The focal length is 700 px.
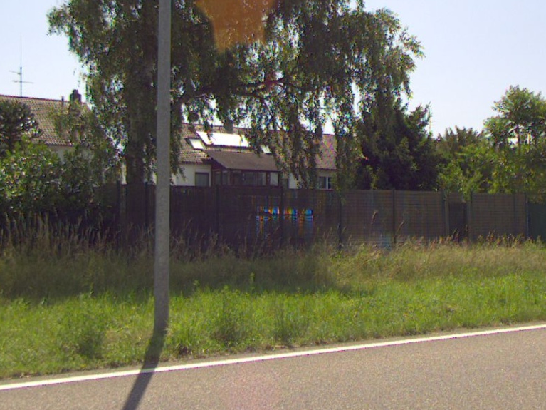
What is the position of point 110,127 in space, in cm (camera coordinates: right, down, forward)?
(-436, -199, 1878)

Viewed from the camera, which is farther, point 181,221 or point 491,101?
point 491,101

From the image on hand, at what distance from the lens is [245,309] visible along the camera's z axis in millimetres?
7815

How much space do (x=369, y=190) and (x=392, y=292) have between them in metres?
12.1

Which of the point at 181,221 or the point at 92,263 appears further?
the point at 181,221

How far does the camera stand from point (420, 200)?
23.1 m

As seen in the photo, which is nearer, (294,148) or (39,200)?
(39,200)

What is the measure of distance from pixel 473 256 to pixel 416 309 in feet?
20.6

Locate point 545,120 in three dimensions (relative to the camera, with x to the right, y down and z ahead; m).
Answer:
(9.94, -2.97, 25.50)

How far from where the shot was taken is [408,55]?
19.4m

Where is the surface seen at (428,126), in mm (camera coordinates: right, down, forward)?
(5671, -2767, 25514)

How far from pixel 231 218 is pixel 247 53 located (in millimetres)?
5087

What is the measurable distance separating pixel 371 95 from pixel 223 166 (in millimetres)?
33619

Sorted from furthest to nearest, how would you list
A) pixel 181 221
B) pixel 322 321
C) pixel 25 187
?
1. pixel 181 221
2. pixel 25 187
3. pixel 322 321

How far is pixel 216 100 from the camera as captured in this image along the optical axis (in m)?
22.6

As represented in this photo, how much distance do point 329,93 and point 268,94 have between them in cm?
209

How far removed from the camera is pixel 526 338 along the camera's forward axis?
298 inches

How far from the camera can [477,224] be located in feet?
79.8

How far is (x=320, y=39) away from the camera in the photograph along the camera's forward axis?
17.5m

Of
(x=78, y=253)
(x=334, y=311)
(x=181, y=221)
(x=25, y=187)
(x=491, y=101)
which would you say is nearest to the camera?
(x=334, y=311)

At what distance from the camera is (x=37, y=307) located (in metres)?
8.30

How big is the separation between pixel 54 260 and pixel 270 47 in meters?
12.5

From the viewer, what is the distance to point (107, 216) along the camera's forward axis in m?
18.1
